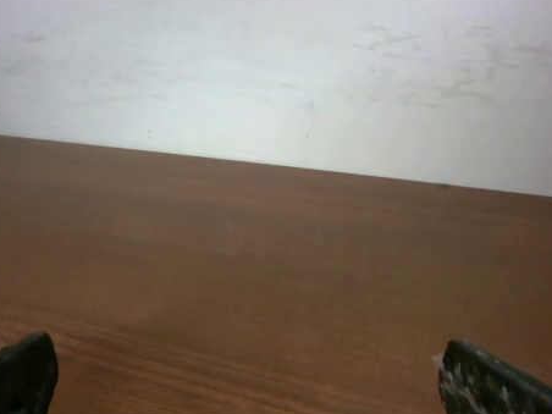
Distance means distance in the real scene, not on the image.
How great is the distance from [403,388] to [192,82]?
1.647ft

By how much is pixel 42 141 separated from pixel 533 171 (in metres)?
0.795

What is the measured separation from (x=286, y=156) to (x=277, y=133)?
0.040 m

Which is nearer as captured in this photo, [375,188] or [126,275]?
[126,275]

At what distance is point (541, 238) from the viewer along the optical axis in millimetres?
483

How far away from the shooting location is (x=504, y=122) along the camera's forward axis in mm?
551

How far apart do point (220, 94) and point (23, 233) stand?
33.4 centimetres

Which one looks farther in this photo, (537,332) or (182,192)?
(182,192)

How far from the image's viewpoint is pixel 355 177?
611mm

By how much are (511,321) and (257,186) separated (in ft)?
1.120

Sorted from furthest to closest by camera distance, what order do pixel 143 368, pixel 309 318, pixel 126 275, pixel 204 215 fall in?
pixel 204 215 > pixel 126 275 > pixel 309 318 > pixel 143 368

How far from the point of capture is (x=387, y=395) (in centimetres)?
28.4

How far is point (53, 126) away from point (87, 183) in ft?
0.715

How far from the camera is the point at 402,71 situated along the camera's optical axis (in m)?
0.545

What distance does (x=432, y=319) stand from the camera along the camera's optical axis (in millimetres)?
354

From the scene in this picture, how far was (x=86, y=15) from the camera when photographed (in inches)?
23.06

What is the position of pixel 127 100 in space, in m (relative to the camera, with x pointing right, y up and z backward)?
(-0.244, 0.175, -0.638)

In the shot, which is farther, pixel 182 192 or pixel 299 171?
pixel 299 171

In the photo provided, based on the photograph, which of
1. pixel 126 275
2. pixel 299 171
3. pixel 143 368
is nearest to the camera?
pixel 143 368

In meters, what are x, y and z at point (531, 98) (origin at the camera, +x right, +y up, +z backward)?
(0.331, 0.141, -0.532)

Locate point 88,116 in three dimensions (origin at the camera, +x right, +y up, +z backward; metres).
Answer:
(-0.324, 0.156, -0.664)

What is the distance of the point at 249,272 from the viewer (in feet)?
1.297

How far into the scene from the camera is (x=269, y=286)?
38.0cm
